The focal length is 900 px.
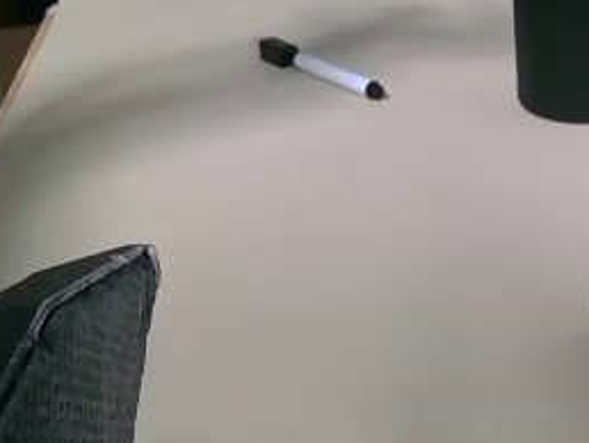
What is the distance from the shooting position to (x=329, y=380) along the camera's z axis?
25.6cm

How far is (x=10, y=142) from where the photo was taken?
17.60 inches

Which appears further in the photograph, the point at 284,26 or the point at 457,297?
the point at 284,26

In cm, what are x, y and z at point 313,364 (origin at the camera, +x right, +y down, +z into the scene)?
(0.6, 4.1, 26.3)

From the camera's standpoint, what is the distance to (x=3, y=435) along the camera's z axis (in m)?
0.07

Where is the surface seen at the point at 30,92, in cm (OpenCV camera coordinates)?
(-14.2, -7.0, 50.4)

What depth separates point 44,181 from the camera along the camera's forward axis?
1.321ft

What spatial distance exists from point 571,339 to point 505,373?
2.5 cm

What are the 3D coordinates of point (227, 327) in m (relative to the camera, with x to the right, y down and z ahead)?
(-0.020, 0.033, 0.286)

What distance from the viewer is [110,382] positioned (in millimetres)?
89

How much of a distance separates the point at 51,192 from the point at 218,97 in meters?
0.11

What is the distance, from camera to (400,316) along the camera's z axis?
0.917ft

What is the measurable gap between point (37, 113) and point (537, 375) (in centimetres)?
32.0

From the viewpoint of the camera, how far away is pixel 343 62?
0.49m

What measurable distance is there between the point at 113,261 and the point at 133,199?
0.29m

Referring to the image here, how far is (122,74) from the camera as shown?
0.52m

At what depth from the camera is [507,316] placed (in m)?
0.27

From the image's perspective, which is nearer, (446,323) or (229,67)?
(446,323)

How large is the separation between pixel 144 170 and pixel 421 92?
0.465 ft

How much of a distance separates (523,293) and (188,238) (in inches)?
5.03

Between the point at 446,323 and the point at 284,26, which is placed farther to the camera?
the point at 284,26
